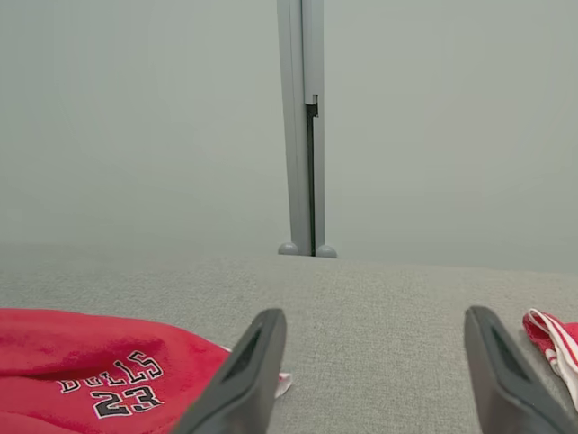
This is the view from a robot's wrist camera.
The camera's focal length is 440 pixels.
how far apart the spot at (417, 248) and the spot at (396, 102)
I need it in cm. Approximately 26.3 cm
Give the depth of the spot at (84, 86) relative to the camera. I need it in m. Approximately 0.864 m
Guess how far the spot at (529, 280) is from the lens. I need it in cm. Approximately 43.5 cm
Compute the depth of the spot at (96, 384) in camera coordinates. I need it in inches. Approximately 10.9 in
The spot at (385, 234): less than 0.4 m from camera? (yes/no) No
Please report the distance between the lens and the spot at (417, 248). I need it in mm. Approximately 815 mm
